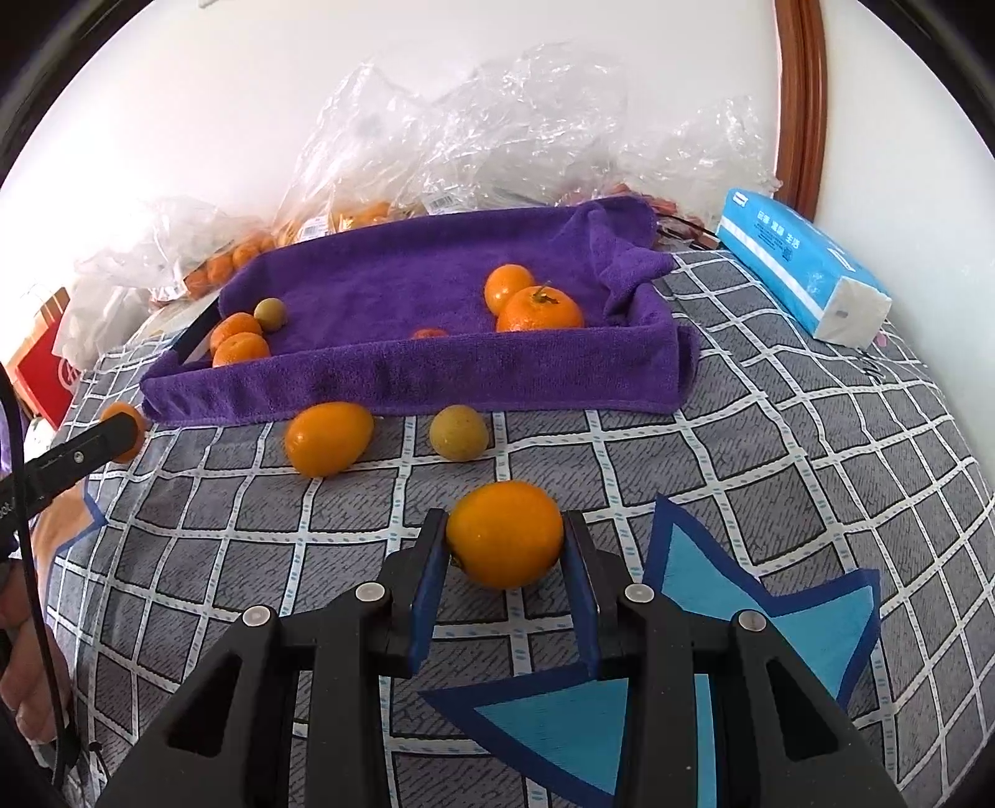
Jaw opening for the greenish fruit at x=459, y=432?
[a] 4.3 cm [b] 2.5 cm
[b]
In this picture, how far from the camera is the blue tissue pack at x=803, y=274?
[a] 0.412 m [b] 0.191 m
[b]
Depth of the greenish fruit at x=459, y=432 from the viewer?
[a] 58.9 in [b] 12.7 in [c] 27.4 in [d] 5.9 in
[d]
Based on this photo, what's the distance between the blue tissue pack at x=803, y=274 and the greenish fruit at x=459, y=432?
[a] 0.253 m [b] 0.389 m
[a]
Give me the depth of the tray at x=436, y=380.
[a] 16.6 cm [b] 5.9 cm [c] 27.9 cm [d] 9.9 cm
[a]
